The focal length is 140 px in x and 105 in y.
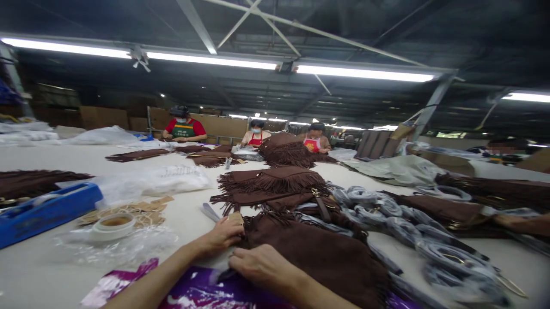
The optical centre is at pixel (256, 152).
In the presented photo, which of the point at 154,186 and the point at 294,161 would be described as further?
the point at 294,161

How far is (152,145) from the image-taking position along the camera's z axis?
1.365 meters

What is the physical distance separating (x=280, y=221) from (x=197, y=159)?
862 mm

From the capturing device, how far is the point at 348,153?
156.1 centimetres

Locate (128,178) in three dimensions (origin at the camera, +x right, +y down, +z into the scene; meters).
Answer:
(-0.519, 0.138, 0.550)

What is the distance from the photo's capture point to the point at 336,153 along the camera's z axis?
1551 millimetres

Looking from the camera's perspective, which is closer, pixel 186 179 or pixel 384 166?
pixel 186 179

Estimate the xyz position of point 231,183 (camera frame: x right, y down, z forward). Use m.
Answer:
(-0.123, 0.201, 0.682)

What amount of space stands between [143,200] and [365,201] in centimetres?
85.7

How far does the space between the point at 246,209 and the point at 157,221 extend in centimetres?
28.6

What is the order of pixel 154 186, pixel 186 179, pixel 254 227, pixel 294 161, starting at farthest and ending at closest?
pixel 294 161 → pixel 186 179 → pixel 154 186 → pixel 254 227

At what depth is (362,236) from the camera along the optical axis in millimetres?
390

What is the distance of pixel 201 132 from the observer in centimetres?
203.2

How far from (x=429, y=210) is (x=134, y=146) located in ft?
6.696

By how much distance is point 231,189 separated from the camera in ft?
2.057

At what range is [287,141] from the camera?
3.937ft

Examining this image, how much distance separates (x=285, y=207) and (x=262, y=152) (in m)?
0.799

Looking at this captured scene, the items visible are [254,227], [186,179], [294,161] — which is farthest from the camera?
[294,161]

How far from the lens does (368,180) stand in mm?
936

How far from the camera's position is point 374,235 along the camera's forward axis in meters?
0.419

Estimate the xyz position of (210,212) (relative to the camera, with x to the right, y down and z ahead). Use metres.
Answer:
(-0.155, 0.268, 0.463)

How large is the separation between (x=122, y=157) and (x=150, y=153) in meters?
0.164
